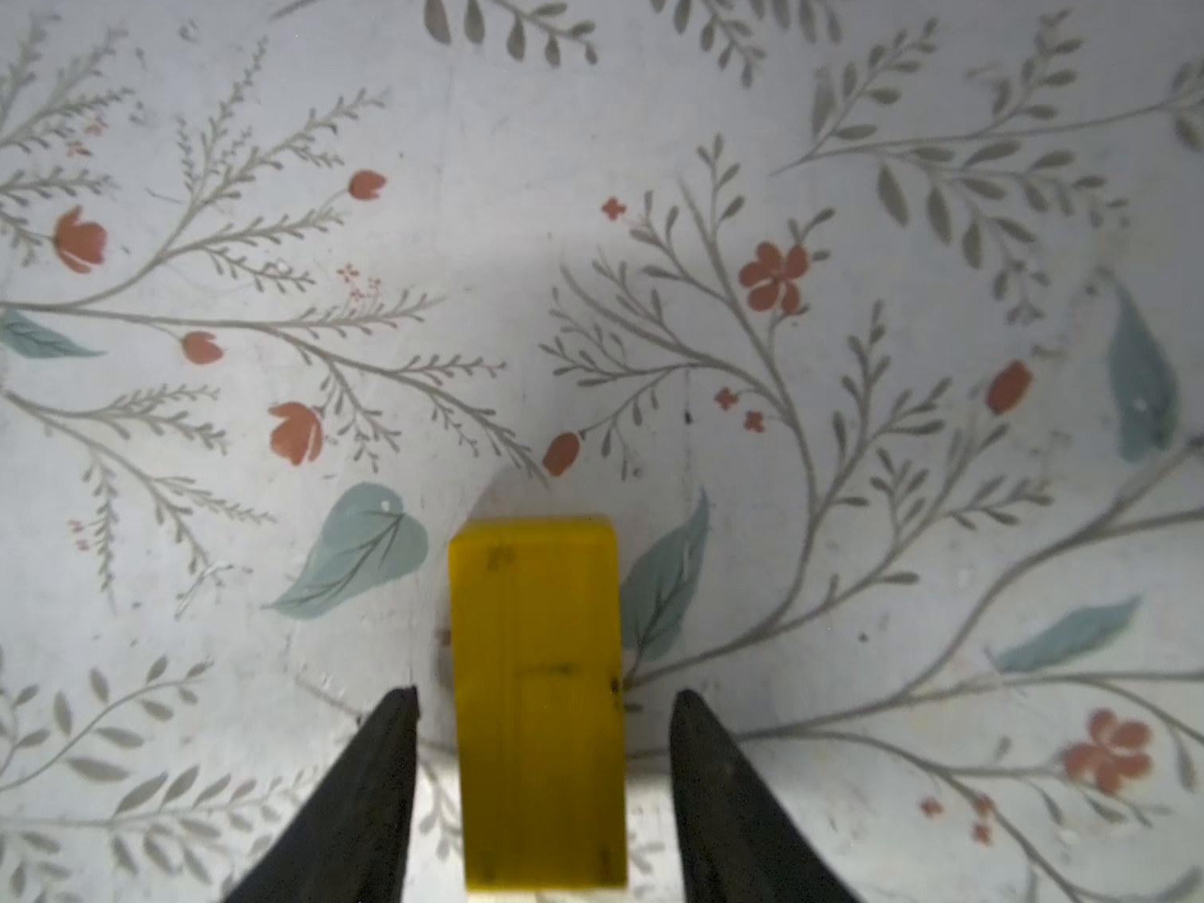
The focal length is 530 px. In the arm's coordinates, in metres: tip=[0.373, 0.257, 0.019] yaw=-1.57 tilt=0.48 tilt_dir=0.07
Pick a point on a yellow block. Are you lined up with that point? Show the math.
Yellow block: at (533, 571)
Going straight down, the gripper lands at: (551, 722)
Offset right in the picture ≈ -0.003 m
Offset up in the picture ≈ 0.027 m
Picture right, in the arm's axes = (cos(yaw), sin(yaw)) = (cos(-1.57), sin(-1.57)) = (0.001, -1.000)
Picture up, in the arm's axes = (-sin(yaw), cos(yaw)) = (1.000, 0.001)
Move = offset right × picture right + offset up × picture up = -0.003 × (0.001, -1.000) + 0.027 × (1.000, 0.001) = (0.027, 0.003) m
New position = tip + move = (0.373, 0.257) + (0.027, 0.003) = (0.400, 0.260) m
Distance to move = √(0.027² + 0.003²) = 0.027 m
Lined up (within 0.02 m)? 0.027 ≥ 0.02, so no
